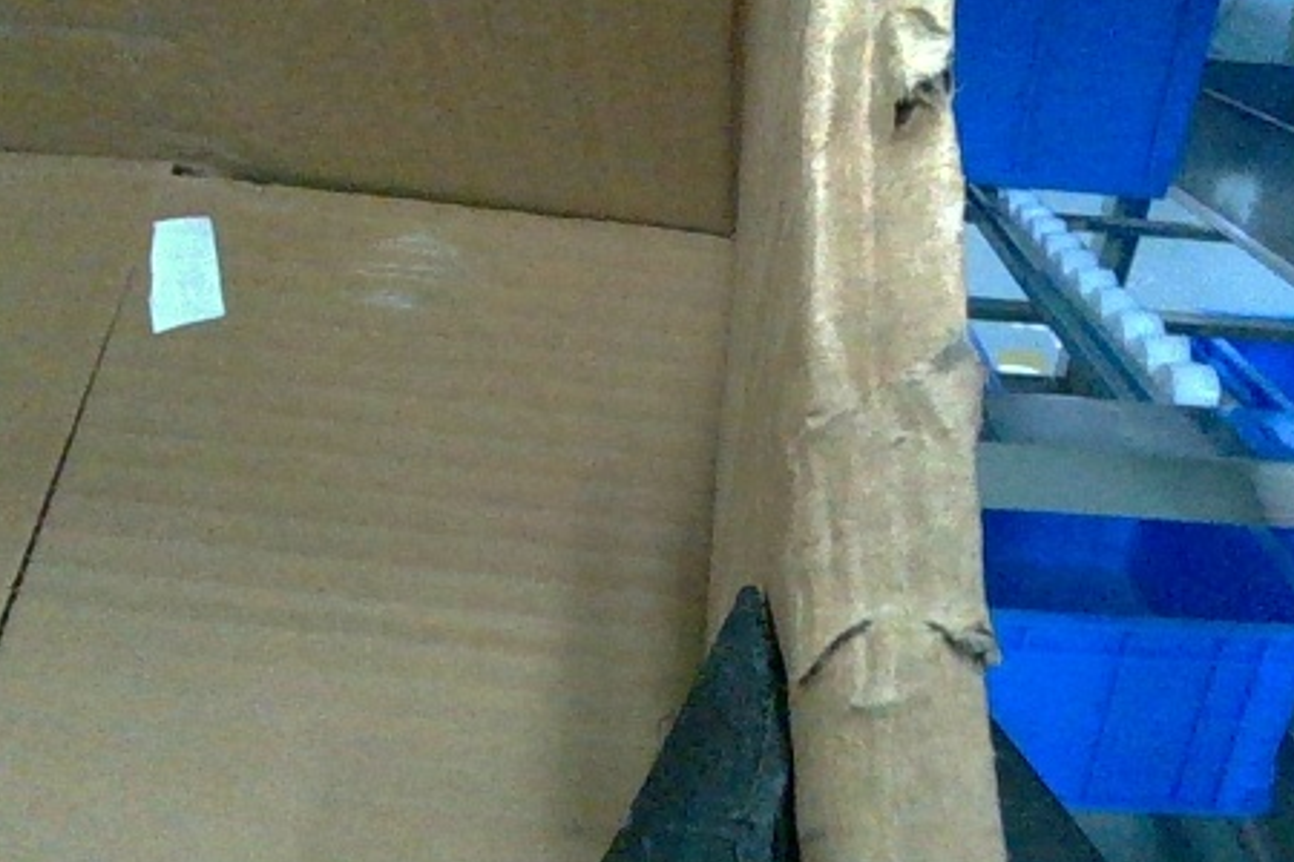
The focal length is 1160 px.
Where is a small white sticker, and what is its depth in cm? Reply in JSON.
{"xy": [188, 274], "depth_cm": 29.0}
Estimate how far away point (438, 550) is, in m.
0.26
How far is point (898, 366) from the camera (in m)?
0.08
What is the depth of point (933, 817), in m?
0.07
